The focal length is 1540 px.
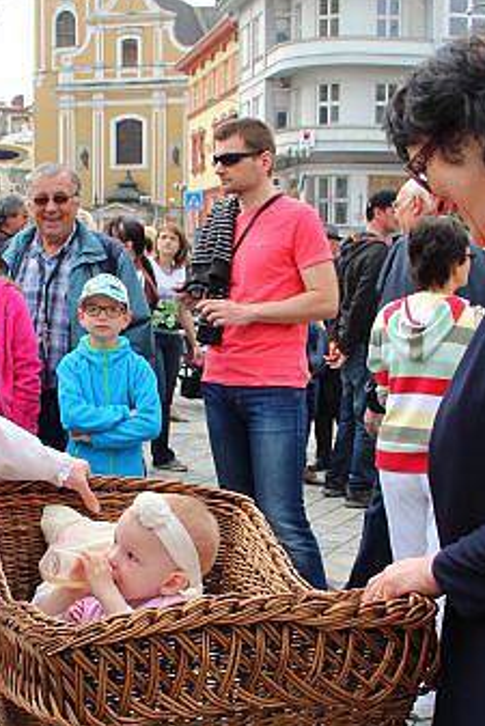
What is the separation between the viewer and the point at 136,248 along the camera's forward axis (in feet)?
44.2

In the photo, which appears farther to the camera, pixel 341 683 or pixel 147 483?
pixel 147 483

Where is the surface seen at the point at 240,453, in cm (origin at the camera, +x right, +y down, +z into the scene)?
(-1, 40, 676)

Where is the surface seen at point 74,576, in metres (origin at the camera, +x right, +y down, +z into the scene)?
(-0.35, 0.44, 3.14)

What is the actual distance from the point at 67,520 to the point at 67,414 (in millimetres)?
2782

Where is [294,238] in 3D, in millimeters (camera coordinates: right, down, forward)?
(217, -523, 6557)

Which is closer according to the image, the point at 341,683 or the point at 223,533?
the point at 341,683

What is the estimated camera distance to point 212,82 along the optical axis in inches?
3090

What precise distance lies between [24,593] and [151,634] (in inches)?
51.7

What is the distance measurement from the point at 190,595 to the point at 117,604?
0.15m

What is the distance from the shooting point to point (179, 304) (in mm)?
14215

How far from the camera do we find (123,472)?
6452 mm

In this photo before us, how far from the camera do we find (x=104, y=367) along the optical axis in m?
6.41

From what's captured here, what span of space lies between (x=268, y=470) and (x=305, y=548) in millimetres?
401

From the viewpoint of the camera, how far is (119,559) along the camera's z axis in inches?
123

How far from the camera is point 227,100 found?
239ft

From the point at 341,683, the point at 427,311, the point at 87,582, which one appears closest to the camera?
the point at 341,683

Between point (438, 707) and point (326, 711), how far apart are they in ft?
0.68

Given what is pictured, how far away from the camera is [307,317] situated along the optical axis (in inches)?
254

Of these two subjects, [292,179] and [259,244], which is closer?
[259,244]

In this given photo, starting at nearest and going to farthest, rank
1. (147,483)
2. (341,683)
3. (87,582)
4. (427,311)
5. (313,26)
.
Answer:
(341,683) < (87,582) < (147,483) < (427,311) < (313,26)

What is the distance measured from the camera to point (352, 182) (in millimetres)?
59026

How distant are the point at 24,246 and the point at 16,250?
13cm
